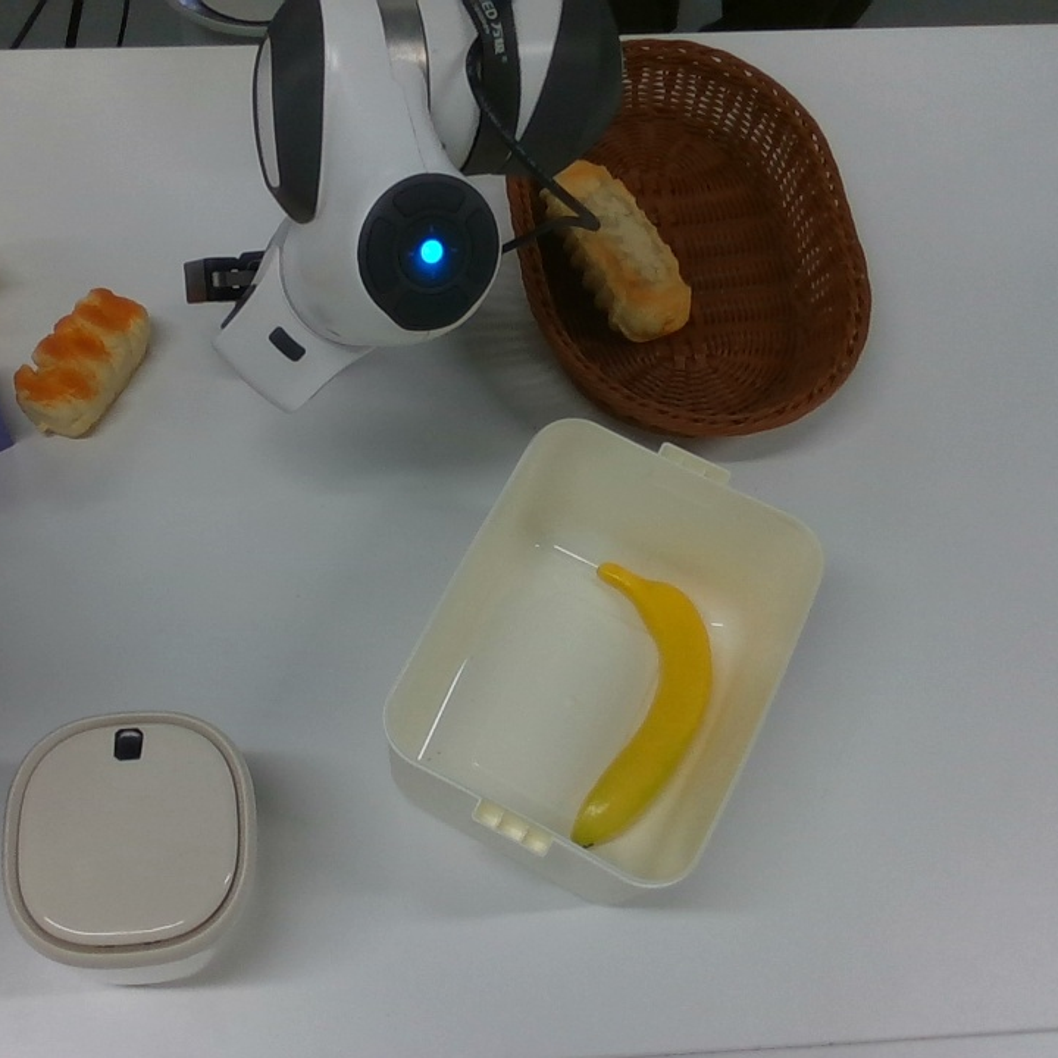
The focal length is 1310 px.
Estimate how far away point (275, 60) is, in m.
0.620
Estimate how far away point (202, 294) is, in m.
0.834
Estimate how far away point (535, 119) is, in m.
0.642
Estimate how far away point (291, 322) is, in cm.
72.8
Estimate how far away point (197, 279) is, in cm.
84.1
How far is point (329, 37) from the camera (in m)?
0.607
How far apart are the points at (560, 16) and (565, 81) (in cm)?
3.1
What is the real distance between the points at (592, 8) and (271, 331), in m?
0.236
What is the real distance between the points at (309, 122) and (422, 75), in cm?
5.9
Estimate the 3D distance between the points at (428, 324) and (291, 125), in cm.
11.5
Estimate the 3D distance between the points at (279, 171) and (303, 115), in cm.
3.0
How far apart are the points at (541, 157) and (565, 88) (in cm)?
3.8
